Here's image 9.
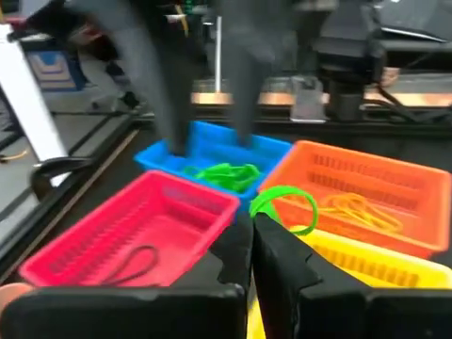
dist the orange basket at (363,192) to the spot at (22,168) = 2283 millimeters
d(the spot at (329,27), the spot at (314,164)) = 197 millimeters
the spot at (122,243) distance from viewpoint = 310 millimeters
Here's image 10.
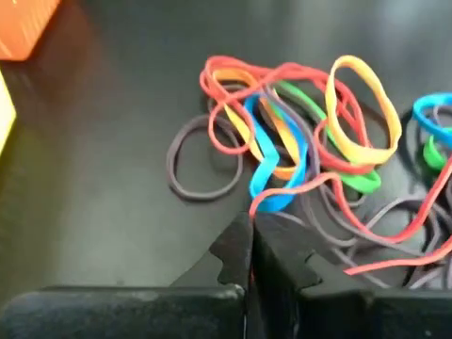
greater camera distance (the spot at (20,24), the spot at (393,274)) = the spot at (20,24)
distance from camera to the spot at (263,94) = 158 millimeters
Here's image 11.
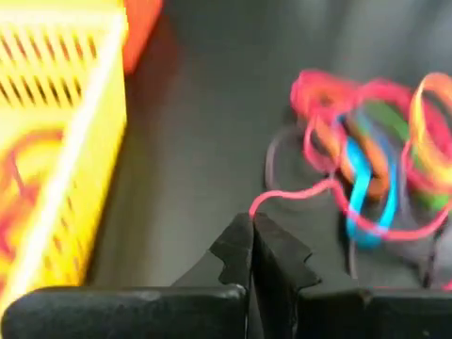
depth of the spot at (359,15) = 243 millimeters
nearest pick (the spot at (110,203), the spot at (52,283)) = the spot at (52,283)
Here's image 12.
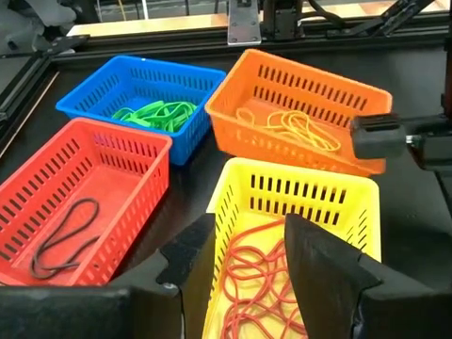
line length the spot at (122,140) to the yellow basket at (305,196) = 177 millimeters
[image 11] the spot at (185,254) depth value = 135 millimeters
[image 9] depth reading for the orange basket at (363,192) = 342 millimeters
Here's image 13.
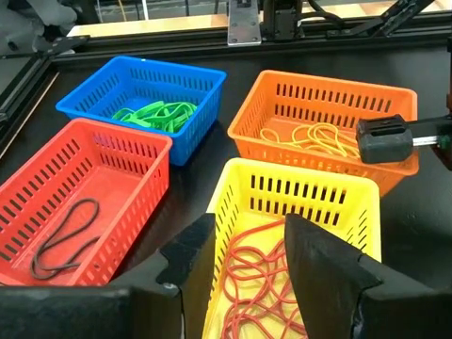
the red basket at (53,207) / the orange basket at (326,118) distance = 290 millimeters
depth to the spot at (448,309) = 39 millimeters
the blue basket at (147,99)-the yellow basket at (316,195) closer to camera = the yellow basket
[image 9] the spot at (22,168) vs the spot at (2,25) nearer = the spot at (2,25)
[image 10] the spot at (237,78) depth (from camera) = 174 millimeters
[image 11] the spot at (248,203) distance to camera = 150 millimeters
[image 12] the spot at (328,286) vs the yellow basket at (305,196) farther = the yellow basket at (305,196)
